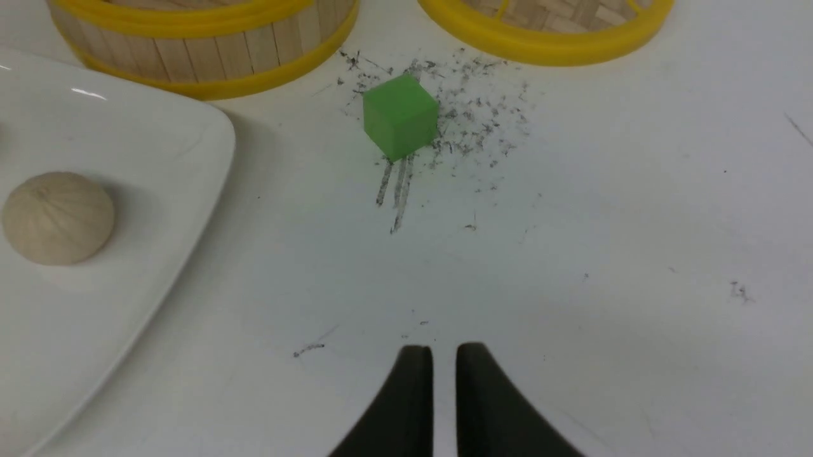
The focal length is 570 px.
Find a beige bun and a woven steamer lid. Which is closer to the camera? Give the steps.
Beige bun: pixel (59, 218), depth ≈ 28.9 cm
Woven steamer lid: pixel (546, 44), depth ≈ 41.2 cm
Depths: 28.9 < 41.2
Answer: beige bun
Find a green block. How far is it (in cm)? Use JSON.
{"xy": [400, 115], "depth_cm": 34.5}
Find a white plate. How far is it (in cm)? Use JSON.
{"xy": [127, 127], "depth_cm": 36.5}
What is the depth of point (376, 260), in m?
0.33
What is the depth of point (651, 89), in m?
0.42
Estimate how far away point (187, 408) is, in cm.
28.1
